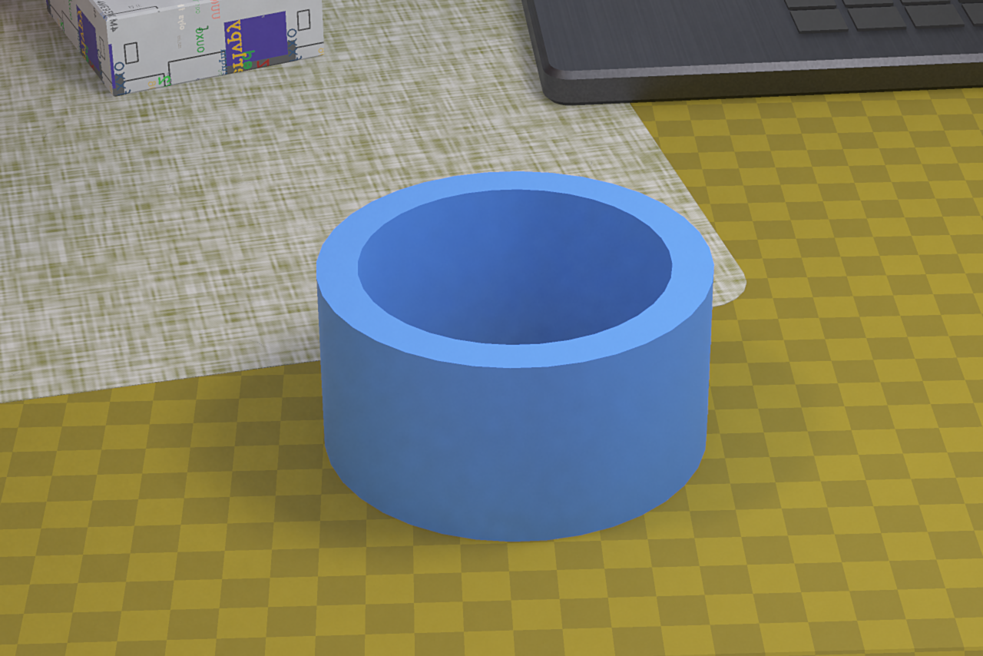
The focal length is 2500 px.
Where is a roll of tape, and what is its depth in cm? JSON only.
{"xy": [514, 405], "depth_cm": 56.7}
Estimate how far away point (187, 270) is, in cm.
69.8
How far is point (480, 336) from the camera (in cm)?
65.6
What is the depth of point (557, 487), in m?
0.58
